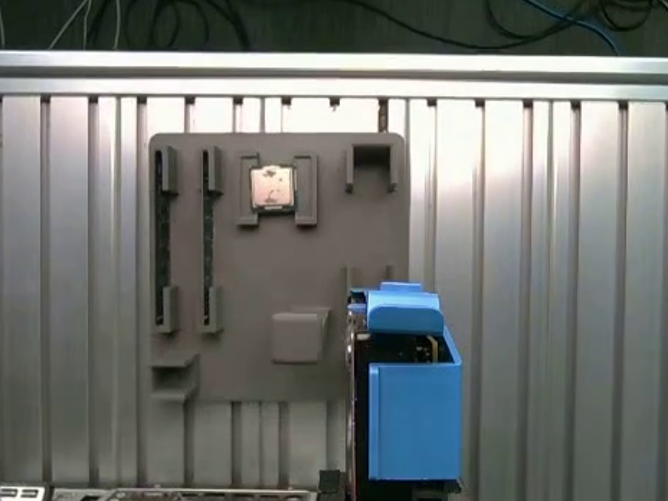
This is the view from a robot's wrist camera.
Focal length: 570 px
Input: If I drew a straight line from the small chip at (x=274, y=187) to the disk at (x=409, y=399), how long would it be? (Unit: millimeters)
Output: About 352 mm.
Input: Determine whether the disk at (x=409, y=399) or the grey fixture plate at (x=249, y=313) is closer to the camera.
Output: The disk.
Input: What distance is there between the spot at (x=635, y=200) and the grey fixture plate at (x=249, y=313)? (Unit: millimeters)
Output: About 333 mm.
Input: Please report the distance between the lens and the small chip at (x=274, y=187). (Unit: millimeters)
Output: About 455 mm.
